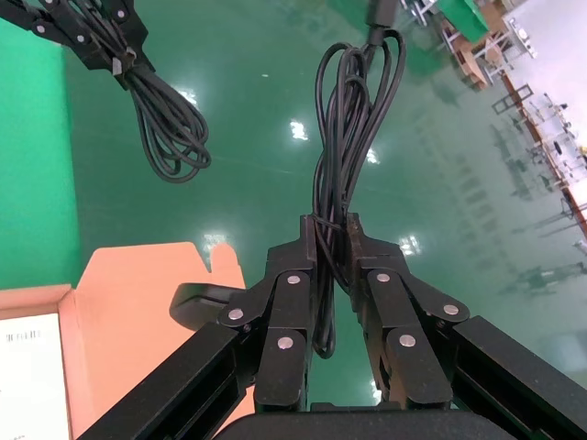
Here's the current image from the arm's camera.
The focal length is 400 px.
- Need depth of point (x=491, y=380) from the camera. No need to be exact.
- 87 mm.
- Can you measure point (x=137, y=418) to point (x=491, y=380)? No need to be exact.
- 74 mm.
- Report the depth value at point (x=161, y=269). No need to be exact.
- 544 mm.
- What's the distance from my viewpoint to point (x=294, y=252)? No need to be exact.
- 131 mm.
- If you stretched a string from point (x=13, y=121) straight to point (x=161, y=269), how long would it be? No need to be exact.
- 285 mm.
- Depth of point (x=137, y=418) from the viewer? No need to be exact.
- 72 mm.
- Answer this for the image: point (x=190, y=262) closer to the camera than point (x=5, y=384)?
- No.
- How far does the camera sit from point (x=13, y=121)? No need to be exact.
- 550 mm.
